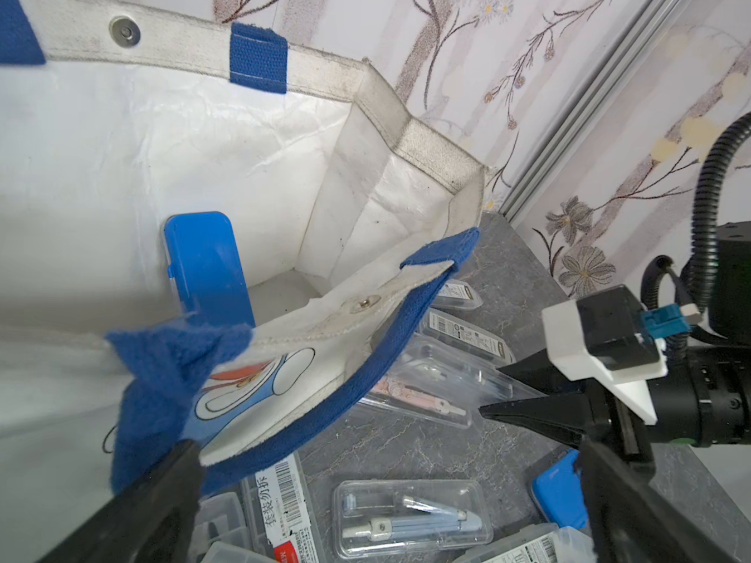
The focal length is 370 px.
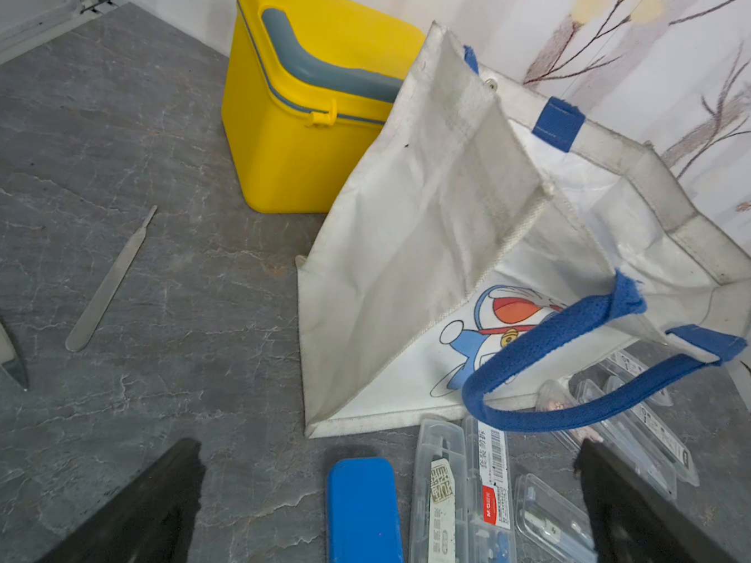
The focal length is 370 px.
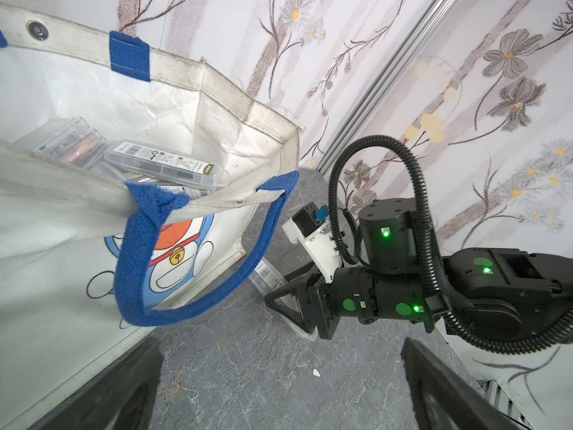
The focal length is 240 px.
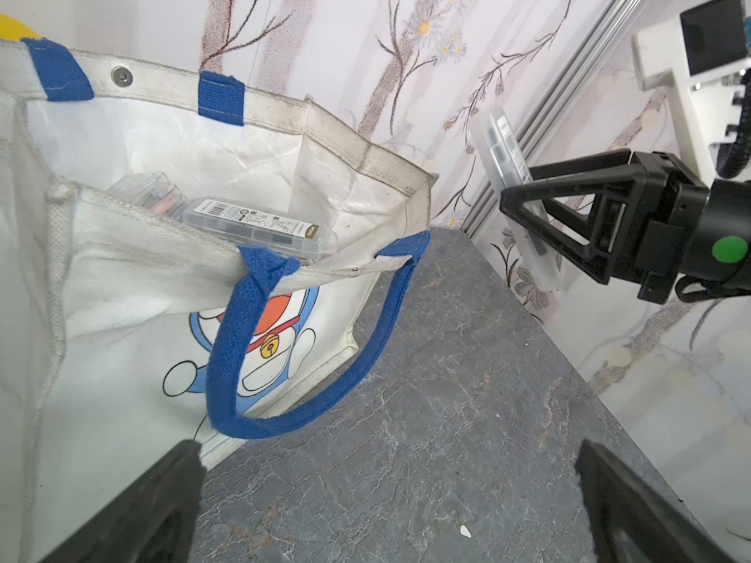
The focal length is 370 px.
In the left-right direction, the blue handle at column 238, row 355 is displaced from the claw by 2.9 in left.
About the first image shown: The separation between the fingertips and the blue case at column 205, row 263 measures 9.2 in.
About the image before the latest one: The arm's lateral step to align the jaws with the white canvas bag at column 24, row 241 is 4.9 in left.
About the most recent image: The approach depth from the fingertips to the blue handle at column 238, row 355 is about 3.1 in.
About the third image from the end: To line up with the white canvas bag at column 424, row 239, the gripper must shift right.
